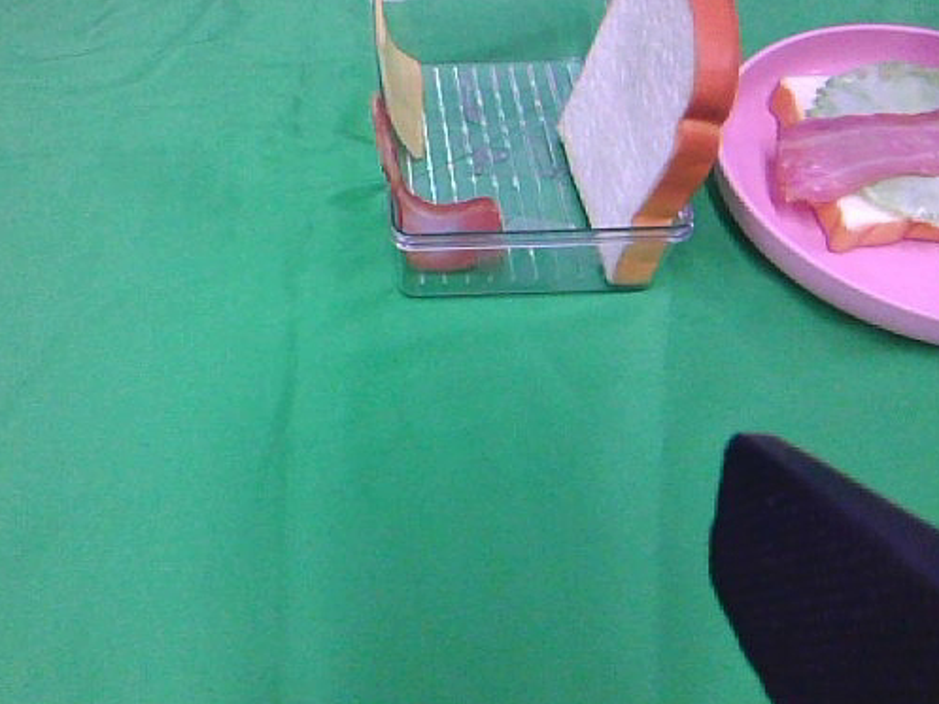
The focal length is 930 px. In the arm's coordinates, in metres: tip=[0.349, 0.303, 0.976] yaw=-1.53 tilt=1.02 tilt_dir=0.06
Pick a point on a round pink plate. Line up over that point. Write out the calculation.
Round pink plate: pixel (894, 287)
Where the gripper would land: below the picture
Offset right in the picture ≈ 0.259 m
Offset up in the picture ≈ 0.210 m
Picture right, in the arm's axes = (cos(yaw), sin(yaw)) = (cos(-1.53), sin(-1.53)) = (0.041, -0.999)
Picture up, in the arm's axes = (-sin(yaw), cos(yaw)) = (0.999, 0.041)
Move = offset right × picture right + offset up × picture up = 0.259 × (0.041, -0.999) + 0.210 × (0.999, 0.041) = (0.220, -0.250) m
Target = tip + move = (0.349, 0.303) + (0.220, -0.250) = (0.569, 0.053) m
Length of the move = √(0.220² + (-0.250)²) = 0.333 m
Already lined up (within 0.02 m)? 0.333 ≥ 0.02, so no
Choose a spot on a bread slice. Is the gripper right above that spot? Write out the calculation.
Bread slice: pixel (650, 102)
Where the gripper would land: below the picture
Offset right in the picture ≈ 0.132 m
Offset up in the picture ≈ 0.249 m
Picture right, in the arm's axes = (cos(yaw), sin(yaw)) = (cos(-1.53), sin(-1.53)) = (0.041, -0.999)
Picture up, in the arm's axes = (-sin(yaw), cos(yaw)) = (0.999, 0.041)
Move = offset right × picture right + offset up × picture up = 0.132 × (0.041, -0.999) + 0.249 × (0.999, 0.041) = (0.254, -0.122) m
Target = tip + move = (0.349, 0.303) + (0.254, -0.122) = (0.603, 0.181) m
Length of the move = √(0.254² + (-0.122)²) = 0.282 m
Lined up (within 0.02 m)? 0.282 ≥ 0.02, so no
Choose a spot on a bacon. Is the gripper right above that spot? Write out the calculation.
Bacon: pixel (830, 155)
Where the gripper would land: below the picture
Offset right in the picture ≈ 0.238 m
Offset up in the picture ≈ 0.273 m
Picture right, in the arm's axes = (cos(yaw), sin(yaw)) = (cos(-1.53), sin(-1.53)) = (0.041, -0.999)
Picture up, in the arm's axes = (-sin(yaw), cos(yaw)) = (0.999, 0.041)
Move = offset right × picture right + offset up × picture up = 0.238 × (0.041, -0.999) + 0.273 × (0.999, 0.041) = (0.282, -0.227) m
Target = tip + move = (0.349, 0.303) + (0.282, -0.227) = (0.631, 0.076) m
Length of the move = √(0.282² + (-0.227)²) = 0.362 m
Lined up (within 0.02 m)? 0.362 ≥ 0.02, so no
